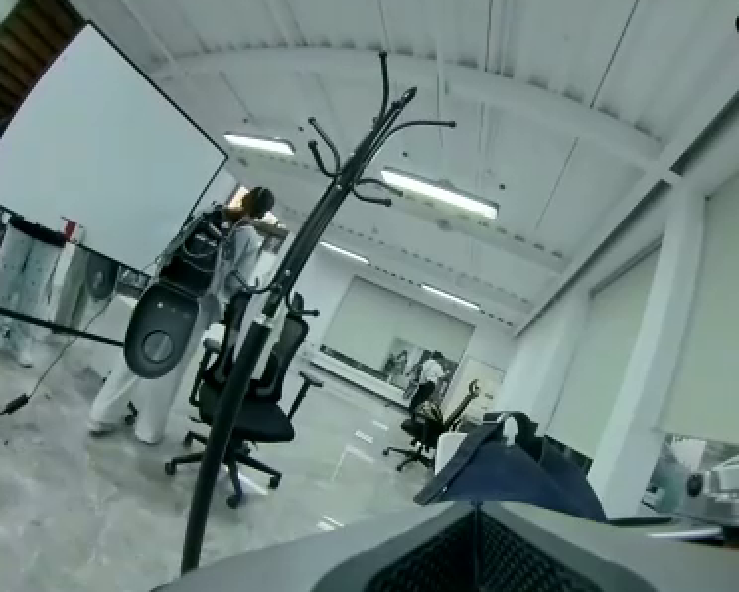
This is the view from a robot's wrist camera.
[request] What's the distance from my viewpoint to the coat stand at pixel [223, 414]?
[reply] approximately 0.71 m
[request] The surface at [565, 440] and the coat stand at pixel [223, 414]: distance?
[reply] approximately 2.45 m
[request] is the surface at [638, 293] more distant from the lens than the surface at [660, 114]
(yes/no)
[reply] yes
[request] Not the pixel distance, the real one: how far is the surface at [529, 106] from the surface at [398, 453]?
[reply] approximately 3.57 m
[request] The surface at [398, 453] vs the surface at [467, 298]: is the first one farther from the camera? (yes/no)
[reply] no
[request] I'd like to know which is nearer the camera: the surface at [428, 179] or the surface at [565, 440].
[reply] the surface at [565, 440]
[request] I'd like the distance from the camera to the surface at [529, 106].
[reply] approximately 1.62 m
